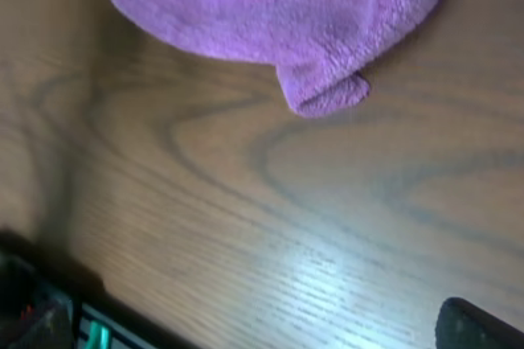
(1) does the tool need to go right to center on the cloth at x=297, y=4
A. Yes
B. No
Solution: A. Yes
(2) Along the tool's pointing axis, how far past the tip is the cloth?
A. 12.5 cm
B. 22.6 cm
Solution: B. 22.6 cm
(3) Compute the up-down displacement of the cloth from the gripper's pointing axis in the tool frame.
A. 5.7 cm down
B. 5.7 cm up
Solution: B. 5.7 cm up
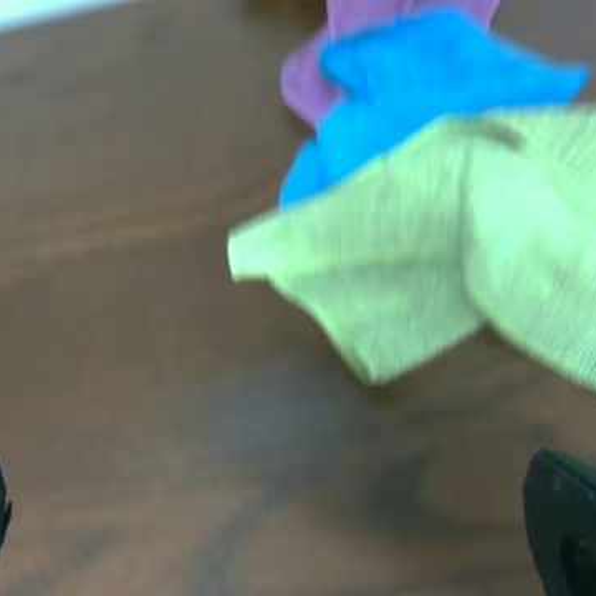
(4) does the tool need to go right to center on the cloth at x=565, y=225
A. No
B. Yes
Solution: B. Yes
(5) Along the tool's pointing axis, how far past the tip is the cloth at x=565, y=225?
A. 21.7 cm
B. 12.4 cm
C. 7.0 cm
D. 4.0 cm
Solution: A. 21.7 cm
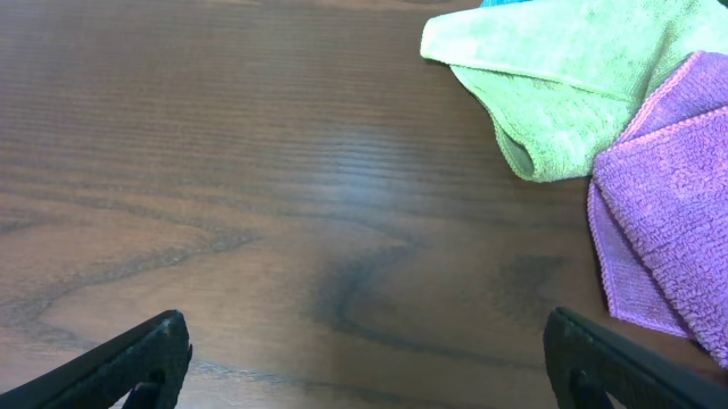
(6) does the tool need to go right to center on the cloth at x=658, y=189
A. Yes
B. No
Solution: A. Yes
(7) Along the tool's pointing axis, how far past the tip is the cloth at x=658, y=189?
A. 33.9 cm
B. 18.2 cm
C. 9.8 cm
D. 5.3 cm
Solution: C. 9.8 cm
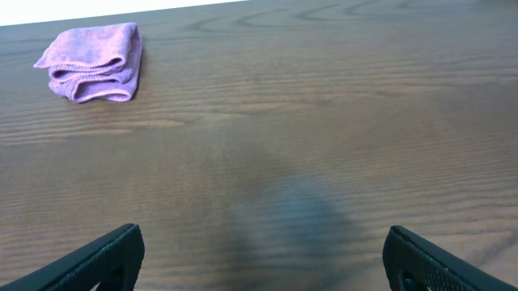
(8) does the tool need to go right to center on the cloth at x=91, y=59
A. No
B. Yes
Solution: A. No
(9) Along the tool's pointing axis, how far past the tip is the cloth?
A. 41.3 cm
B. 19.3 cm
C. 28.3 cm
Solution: C. 28.3 cm
